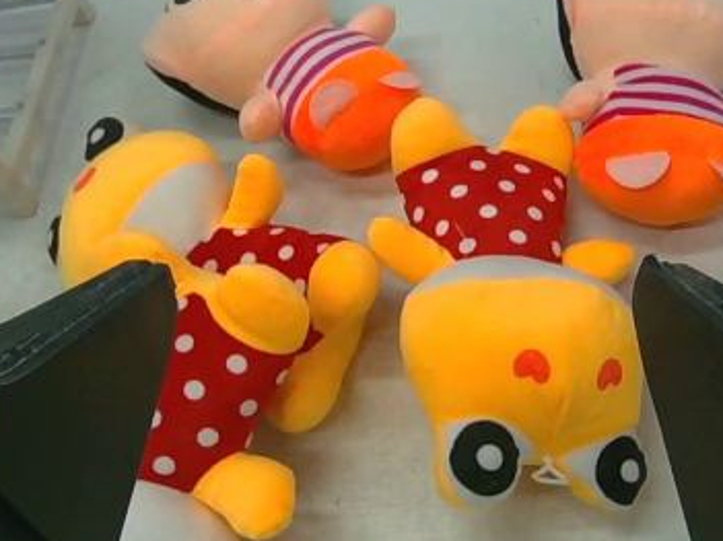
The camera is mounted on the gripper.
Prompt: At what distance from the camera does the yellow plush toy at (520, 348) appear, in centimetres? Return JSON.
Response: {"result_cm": 32.6}

